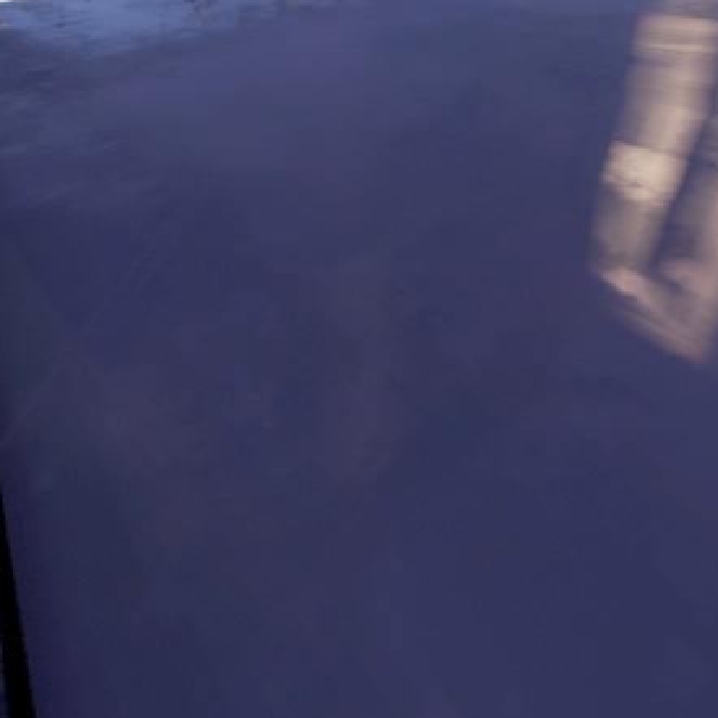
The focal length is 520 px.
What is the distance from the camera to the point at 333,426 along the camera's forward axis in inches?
15.9

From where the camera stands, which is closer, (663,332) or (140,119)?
(663,332)

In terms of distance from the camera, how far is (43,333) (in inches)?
22.2

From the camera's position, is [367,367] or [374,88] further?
[374,88]

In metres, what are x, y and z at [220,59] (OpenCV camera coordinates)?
(-0.41, -0.89, 1.52)

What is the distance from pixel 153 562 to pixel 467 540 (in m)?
0.19

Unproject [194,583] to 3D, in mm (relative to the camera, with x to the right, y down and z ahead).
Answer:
(-95, 131, 335)

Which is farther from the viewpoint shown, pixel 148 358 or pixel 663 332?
pixel 148 358

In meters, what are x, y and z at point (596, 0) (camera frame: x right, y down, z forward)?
(0.77, -1.16, 1.51)

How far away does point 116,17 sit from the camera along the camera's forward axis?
2.67 meters

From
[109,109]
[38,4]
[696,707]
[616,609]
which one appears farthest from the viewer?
[38,4]

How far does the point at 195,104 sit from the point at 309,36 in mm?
700

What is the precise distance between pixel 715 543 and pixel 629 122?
2.30 ft

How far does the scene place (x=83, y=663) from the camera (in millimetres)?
315

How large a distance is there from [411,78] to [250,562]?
1081 mm

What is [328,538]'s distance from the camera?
13.3 inches

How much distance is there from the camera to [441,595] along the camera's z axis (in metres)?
0.30

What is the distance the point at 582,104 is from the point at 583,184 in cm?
32

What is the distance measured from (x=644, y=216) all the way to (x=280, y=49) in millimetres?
1368

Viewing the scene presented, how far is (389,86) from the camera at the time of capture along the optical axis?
1.07 meters

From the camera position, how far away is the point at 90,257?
68 centimetres

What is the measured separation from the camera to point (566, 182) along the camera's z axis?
24.9 inches

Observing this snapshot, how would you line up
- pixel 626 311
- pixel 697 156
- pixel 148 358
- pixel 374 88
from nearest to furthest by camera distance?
pixel 626 311 → pixel 148 358 → pixel 697 156 → pixel 374 88
